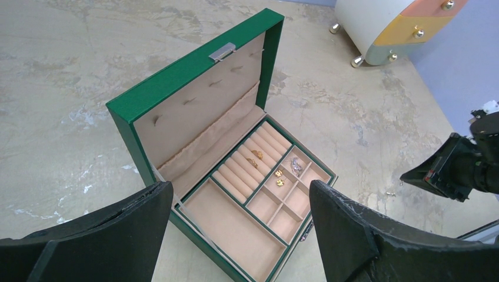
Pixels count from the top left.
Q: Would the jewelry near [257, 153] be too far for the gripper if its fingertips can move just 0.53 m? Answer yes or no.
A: no
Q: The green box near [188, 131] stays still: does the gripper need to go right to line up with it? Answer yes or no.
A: no
